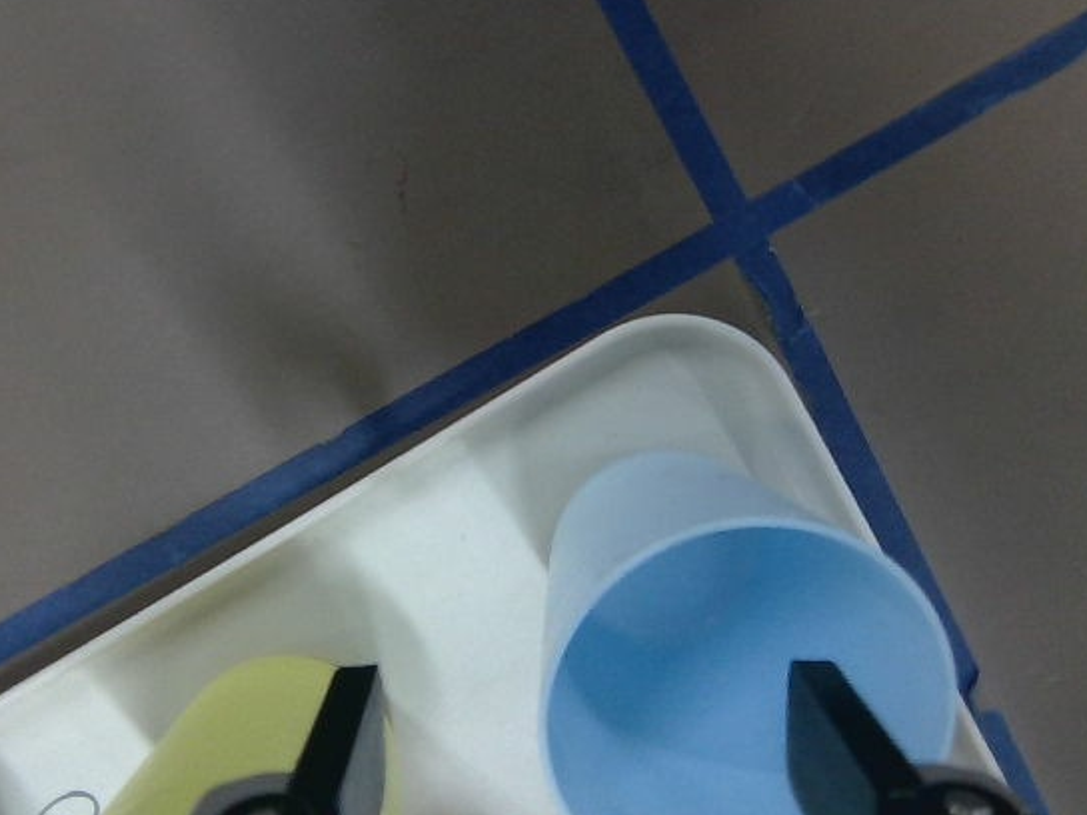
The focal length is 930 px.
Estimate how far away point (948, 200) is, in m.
0.24
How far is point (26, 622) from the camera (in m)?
0.24
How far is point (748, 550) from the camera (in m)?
0.24
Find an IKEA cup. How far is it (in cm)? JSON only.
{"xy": [694, 580], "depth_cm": 24.5}
